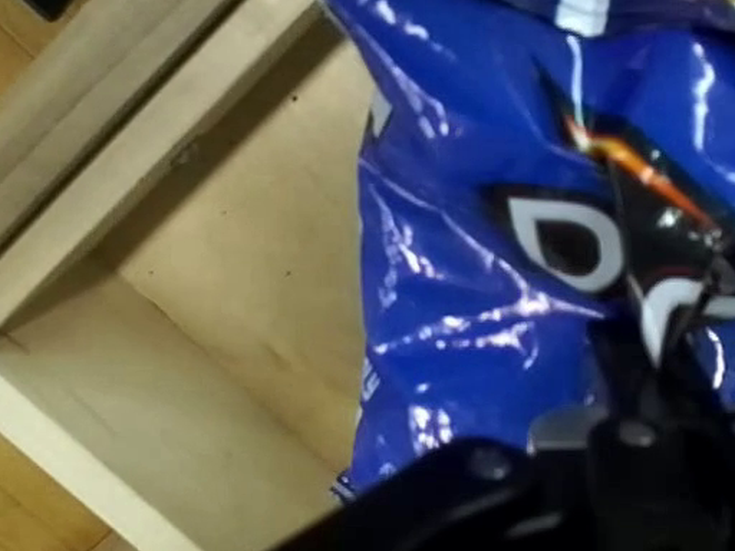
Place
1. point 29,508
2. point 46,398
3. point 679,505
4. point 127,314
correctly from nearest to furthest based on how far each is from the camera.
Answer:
point 679,505, point 46,398, point 127,314, point 29,508

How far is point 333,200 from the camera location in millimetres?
349

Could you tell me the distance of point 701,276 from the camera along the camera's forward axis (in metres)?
0.142

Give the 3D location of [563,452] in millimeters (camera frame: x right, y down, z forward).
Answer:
(25, 22, 132)

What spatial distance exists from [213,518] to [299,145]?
121 mm

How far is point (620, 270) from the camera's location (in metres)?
0.150

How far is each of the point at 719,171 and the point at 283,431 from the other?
0.255m

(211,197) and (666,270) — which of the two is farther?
(211,197)

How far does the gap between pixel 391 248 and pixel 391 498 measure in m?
0.059

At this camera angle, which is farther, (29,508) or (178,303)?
(29,508)

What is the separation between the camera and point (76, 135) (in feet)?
0.809

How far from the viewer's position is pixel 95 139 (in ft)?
0.829

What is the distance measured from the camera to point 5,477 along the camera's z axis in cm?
126.0

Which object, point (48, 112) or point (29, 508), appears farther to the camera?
point (29, 508)

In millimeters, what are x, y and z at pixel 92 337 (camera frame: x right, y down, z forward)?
(-83, 19, 327)

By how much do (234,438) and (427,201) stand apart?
20.4cm

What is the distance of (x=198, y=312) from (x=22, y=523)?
1.016 m

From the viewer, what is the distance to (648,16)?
144mm

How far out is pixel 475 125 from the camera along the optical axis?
0.490 ft

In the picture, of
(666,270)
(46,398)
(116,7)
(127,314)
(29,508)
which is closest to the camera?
(666,270)

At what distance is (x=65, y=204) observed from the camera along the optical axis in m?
0.263

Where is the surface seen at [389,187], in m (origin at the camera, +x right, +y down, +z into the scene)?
(0.004, -0.014, 0.165)

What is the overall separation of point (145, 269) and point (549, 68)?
241 mm
